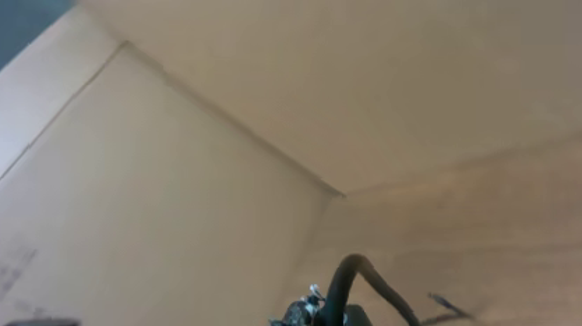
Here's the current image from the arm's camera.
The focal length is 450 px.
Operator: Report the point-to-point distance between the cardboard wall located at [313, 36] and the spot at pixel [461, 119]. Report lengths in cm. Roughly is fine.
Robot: 26 centimeters
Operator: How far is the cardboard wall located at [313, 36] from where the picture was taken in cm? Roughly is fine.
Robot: 69 centimeters
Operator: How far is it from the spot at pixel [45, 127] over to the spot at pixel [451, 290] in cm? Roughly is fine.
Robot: 89 centimeters
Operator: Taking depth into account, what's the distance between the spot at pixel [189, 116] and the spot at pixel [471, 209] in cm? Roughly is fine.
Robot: 72 centimeters
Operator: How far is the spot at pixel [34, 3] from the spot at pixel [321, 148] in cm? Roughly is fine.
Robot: 339 centimeters
